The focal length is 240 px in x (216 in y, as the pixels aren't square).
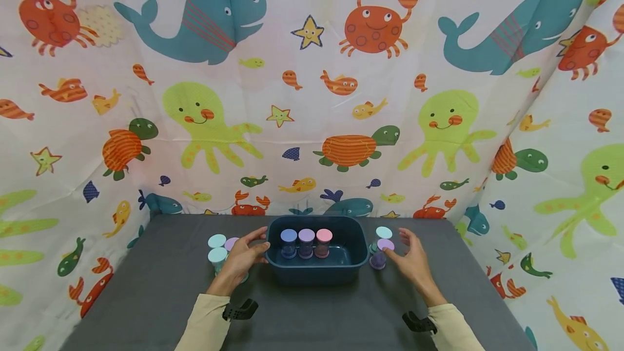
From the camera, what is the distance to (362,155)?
0.652 m

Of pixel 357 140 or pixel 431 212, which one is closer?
pixel 357 140

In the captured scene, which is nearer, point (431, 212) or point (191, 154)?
point (191, 154)

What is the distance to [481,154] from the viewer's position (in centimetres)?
66.5

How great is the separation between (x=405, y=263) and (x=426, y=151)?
0.342 metres

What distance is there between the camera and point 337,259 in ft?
2.258

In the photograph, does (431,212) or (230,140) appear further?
(431,212)

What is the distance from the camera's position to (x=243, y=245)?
525 mm

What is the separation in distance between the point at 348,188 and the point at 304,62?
414 millimetres

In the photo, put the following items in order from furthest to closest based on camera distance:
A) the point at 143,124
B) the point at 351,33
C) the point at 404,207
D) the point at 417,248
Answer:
the point at 404,207 > the point at 143,124 > the point at 417,248 > the point at 351,33

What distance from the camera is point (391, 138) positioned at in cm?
61.5

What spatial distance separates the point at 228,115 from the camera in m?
0.579

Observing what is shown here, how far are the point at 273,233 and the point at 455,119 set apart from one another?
589 millimetres

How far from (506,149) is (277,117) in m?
0.633

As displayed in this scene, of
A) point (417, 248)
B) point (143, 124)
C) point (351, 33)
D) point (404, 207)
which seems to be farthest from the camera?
point (404, 207)

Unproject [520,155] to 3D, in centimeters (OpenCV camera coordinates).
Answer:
(54.1, -5.8, 61.1)

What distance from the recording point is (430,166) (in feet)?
2.261

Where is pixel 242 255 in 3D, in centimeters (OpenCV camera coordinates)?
(-13.9, 18.3, 48.7)

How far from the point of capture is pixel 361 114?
0.571 m

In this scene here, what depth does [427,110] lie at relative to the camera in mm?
580

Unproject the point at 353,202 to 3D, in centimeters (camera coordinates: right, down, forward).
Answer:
(14.2, 9.7, 78.3)

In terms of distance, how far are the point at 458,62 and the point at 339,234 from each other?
0.549 metres

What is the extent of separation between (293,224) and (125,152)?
0.512 metres
